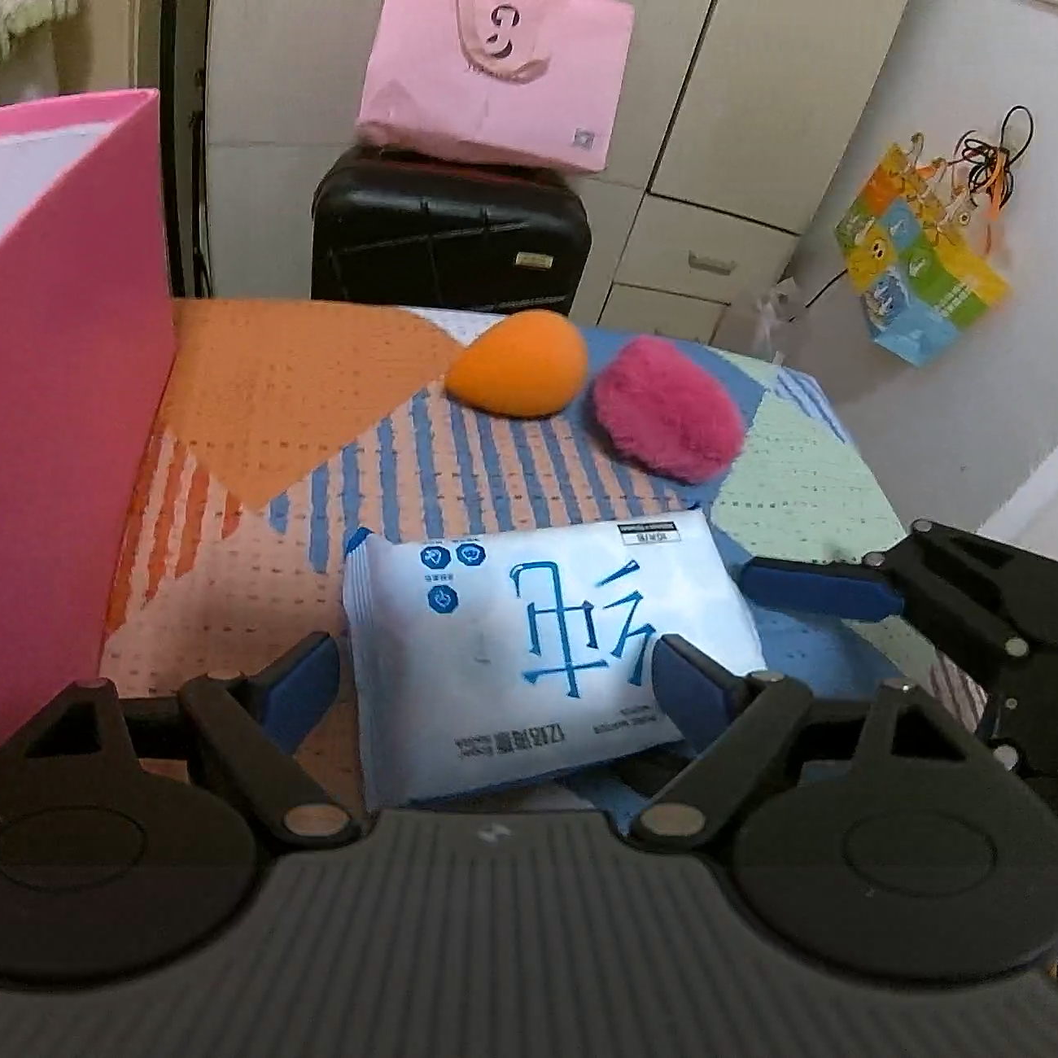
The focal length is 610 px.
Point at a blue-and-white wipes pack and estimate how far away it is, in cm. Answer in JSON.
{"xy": [499, 655], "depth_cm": 14.8}
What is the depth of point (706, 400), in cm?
21.2
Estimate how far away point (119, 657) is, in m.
0.142
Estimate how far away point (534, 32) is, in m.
0.584
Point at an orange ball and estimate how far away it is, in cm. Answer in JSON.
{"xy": [526, 365], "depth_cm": 21.6}
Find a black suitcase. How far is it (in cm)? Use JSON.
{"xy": [404, 229], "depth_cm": 67.3}
